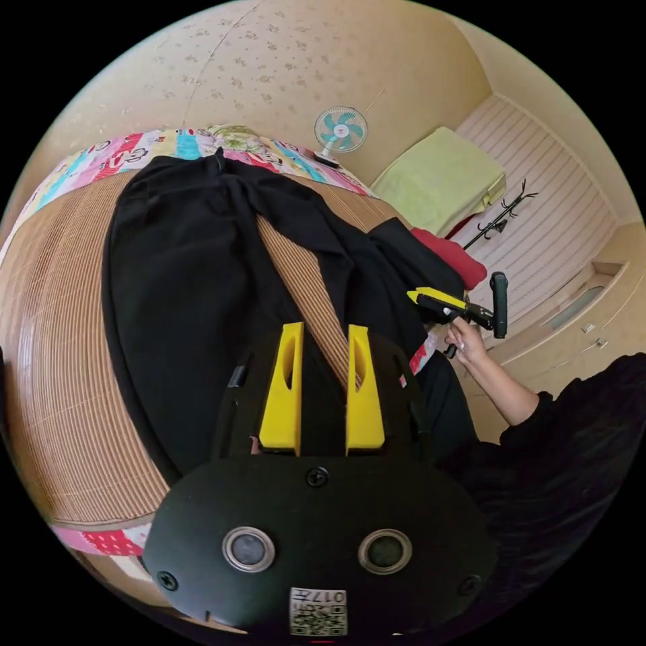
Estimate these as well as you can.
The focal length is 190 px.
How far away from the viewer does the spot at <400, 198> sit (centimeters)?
183.4
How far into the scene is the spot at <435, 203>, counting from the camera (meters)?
1.639
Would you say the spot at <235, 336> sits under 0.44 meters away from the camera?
Yep
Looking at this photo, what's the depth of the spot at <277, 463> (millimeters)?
49
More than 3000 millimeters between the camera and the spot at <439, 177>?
Nope
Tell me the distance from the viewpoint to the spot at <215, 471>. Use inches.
1.7
